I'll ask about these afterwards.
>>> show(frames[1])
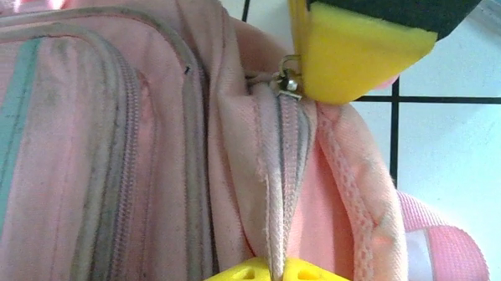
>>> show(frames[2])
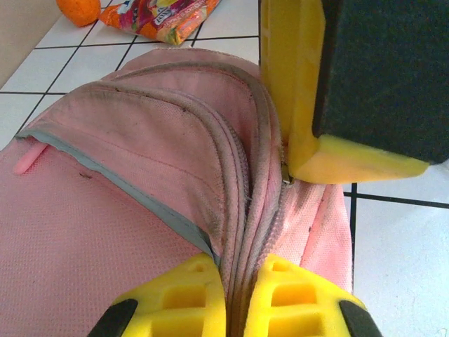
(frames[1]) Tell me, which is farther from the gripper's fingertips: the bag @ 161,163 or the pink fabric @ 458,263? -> the pink fabric
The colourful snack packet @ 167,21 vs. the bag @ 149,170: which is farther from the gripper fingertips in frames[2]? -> the colourful snack packet
